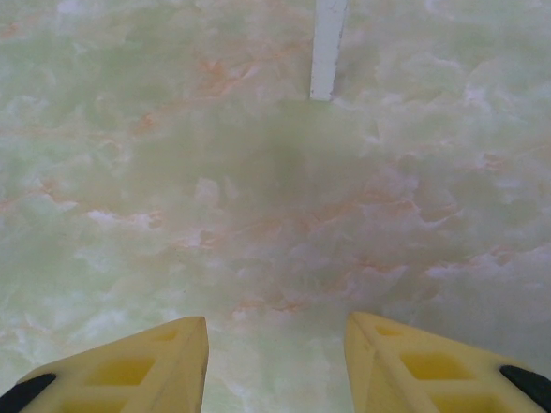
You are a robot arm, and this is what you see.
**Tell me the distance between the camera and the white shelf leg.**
14.8 cm

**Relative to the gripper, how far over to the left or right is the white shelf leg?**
right: 2.4 cm

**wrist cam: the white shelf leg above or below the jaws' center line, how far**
up: 6.9 cm

